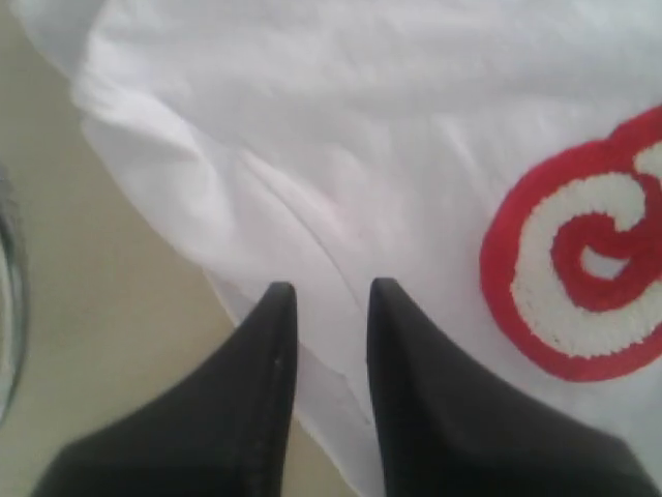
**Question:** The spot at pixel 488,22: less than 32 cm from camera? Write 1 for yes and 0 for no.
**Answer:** 1

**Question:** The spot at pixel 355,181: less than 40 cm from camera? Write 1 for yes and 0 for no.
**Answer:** 1

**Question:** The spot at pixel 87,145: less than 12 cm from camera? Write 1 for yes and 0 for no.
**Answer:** 0

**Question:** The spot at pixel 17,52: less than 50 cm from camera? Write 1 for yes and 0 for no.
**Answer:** 1

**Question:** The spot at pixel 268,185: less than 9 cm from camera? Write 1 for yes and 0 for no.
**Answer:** 0

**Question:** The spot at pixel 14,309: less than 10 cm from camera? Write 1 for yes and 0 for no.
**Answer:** 0

